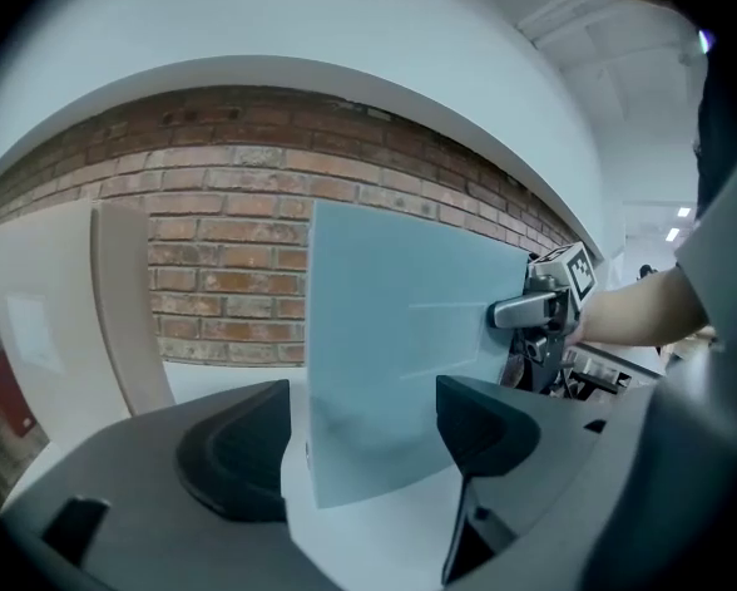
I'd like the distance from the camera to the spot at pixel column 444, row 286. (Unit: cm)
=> 15.1 cm
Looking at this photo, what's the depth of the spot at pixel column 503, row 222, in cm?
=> 62.7 cm
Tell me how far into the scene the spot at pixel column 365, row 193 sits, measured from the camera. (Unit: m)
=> 0.435 m
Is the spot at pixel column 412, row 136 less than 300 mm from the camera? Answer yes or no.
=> no
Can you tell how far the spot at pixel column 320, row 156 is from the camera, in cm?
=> 37.8 cm
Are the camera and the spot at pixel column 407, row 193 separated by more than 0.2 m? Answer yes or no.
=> yes
